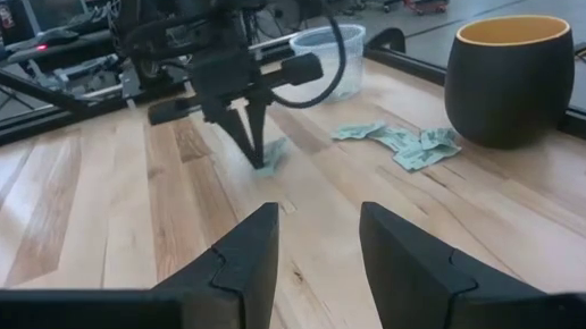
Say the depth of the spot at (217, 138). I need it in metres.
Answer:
0.496 metres
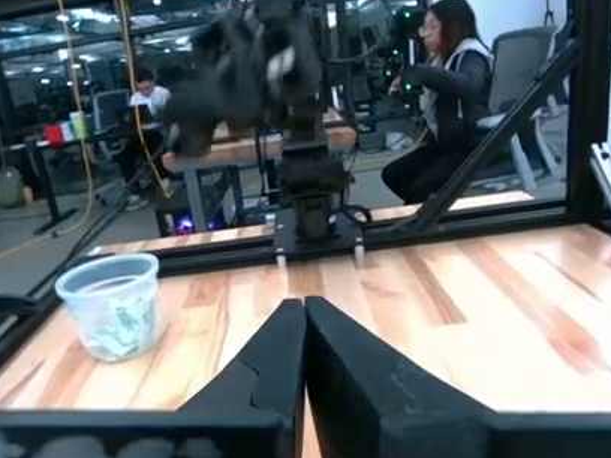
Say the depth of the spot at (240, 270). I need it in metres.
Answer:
0.683 metres
